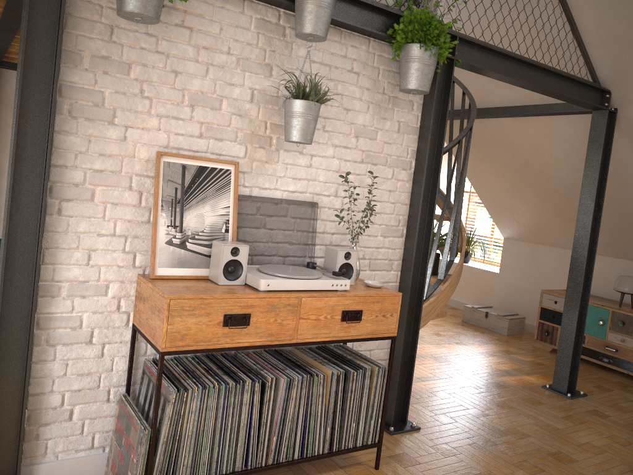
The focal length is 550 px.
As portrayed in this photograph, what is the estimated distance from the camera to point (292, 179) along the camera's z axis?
2.97m

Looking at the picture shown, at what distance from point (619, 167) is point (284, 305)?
3.85m

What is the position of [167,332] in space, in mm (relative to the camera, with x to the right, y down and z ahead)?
(-598, 475, 2203)

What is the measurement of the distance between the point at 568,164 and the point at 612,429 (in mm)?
2490

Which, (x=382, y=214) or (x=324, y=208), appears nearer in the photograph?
(x=324, y=208)

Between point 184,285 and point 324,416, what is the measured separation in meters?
0.98

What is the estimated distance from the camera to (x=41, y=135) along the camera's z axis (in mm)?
2250

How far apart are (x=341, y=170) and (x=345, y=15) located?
0.85 meters

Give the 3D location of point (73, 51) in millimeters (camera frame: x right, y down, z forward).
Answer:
(-1028, -688, 2320)

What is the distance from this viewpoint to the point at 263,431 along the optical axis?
8.29 ft

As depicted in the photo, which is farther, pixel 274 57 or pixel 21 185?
pixel 274 57

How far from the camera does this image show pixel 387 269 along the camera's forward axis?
342 cm

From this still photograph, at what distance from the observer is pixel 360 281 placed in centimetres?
308

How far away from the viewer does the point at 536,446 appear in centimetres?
346

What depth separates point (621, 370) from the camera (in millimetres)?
5233

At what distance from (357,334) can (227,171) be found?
1038 millimetres

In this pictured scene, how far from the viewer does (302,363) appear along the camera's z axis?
110 inches

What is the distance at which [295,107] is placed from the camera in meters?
2.68

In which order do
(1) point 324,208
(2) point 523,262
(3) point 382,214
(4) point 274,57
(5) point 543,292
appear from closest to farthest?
(4) point 274,57 < (1) point 324,208 < (3) point 382,214 < (5) point 543,292 < (2) point 523,262

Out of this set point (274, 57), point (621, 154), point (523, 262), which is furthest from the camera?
point (523, 262)

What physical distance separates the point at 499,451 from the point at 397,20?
8.70 ft

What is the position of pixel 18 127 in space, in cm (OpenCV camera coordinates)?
(-120, -35, 220)

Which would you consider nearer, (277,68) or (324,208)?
(277,68)
